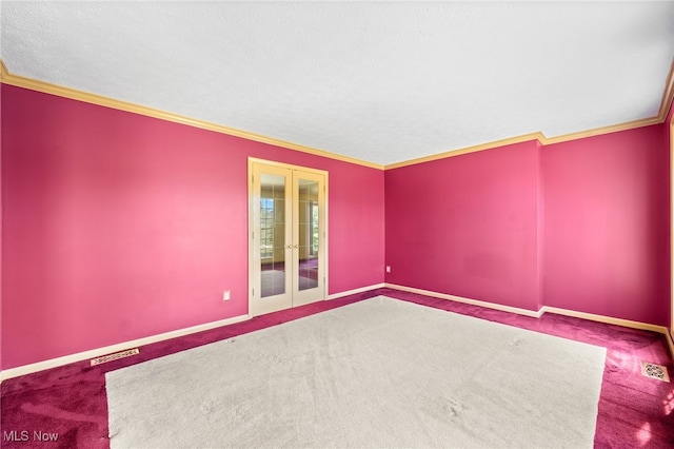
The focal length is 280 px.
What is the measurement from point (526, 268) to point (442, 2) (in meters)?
3.81

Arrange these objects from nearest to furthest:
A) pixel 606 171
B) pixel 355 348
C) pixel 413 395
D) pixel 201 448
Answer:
pixel 201 448 → pixel 413 395 → pixel 355 348 → pixel 606 171

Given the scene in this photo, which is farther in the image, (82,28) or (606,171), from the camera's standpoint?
(606,171)

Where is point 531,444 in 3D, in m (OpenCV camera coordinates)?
(1.17, 1.32, 1.69)

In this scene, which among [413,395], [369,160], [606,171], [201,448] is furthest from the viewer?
[369,160]

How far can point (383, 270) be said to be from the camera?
20.1 ft

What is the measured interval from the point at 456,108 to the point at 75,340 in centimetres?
463

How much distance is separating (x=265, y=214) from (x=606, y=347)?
4.43 metres

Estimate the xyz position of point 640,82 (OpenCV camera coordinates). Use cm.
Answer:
(281, -131, 259)

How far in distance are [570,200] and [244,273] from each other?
188 inches

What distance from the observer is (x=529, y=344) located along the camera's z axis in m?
3.11

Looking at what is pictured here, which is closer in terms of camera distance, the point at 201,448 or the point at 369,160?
the point at 201,448

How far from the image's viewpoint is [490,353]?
2.89 metres

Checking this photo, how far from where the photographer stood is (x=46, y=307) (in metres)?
2.61

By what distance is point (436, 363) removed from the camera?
106 inches

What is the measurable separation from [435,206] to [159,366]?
4647 mm

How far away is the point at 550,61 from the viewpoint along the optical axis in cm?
226

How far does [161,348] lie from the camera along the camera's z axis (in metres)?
3.02

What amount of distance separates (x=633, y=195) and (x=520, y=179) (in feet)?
4.09

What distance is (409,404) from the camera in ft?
6.77

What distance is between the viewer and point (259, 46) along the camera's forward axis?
208cm

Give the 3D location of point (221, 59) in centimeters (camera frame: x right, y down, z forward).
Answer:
(-92, -132, 224)

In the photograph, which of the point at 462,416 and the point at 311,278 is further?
the point at 311,278
